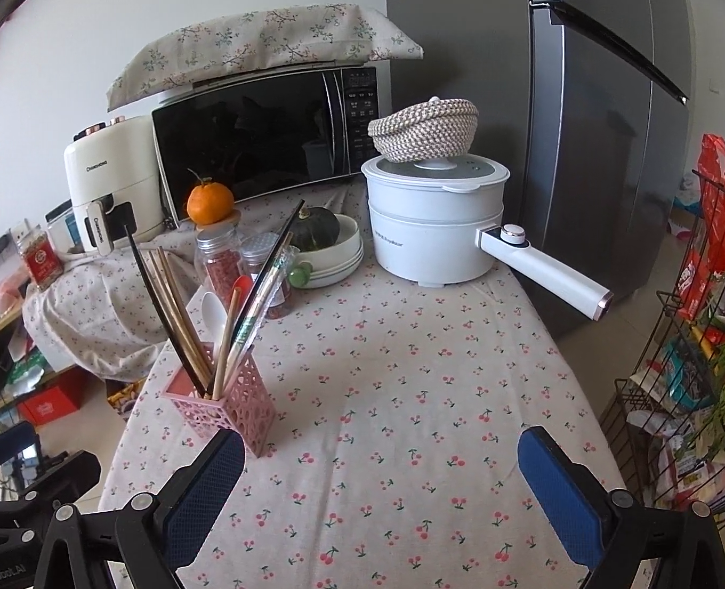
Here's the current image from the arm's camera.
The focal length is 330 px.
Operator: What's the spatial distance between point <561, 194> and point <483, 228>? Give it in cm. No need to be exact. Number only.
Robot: 21
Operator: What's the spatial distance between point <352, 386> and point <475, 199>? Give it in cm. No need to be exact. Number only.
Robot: 30
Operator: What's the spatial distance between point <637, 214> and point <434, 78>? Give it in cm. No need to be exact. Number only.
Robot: 66
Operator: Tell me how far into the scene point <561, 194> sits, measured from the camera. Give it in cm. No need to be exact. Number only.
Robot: 50
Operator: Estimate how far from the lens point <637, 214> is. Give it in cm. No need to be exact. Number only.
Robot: 66
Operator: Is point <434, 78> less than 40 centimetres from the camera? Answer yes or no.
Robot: No.
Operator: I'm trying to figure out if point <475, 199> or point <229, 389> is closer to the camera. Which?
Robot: point <229, 389>
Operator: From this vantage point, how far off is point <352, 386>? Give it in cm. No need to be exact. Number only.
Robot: 37
